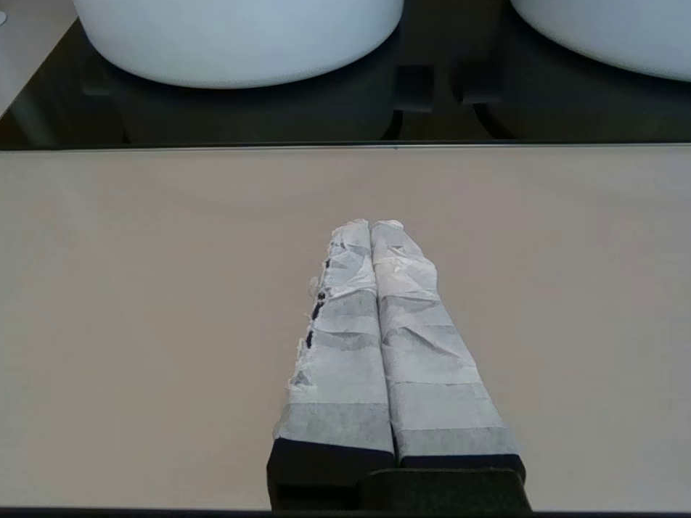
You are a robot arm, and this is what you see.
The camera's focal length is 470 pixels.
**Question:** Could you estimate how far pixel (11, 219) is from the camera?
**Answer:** About 31.0 cm

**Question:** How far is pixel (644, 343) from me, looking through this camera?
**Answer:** About 25.2 cm

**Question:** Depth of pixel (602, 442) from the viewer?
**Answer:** About 21.9 cm

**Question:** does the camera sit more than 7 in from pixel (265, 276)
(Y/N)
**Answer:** Y

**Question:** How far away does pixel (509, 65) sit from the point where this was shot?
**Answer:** About 43.1 cm

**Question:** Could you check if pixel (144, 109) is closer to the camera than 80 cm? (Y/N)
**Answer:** Y

